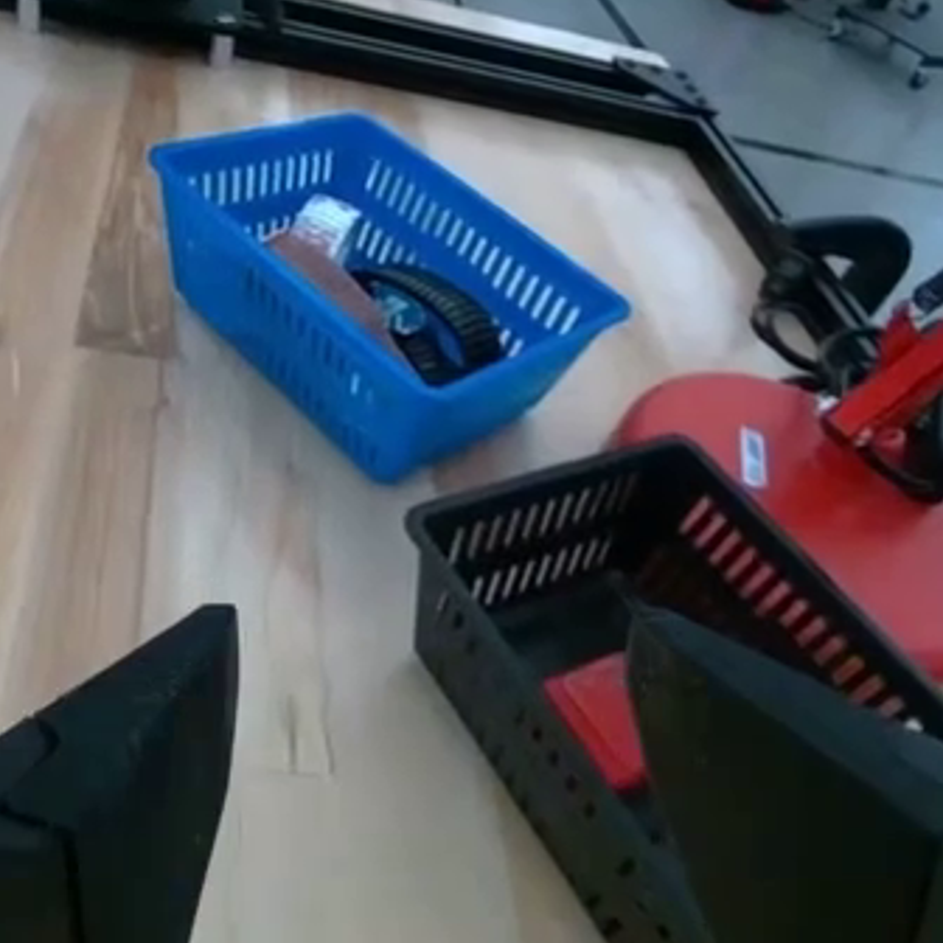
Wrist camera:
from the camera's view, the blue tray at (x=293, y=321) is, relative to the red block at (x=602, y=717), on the left.
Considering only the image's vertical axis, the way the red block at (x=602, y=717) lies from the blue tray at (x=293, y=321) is down.
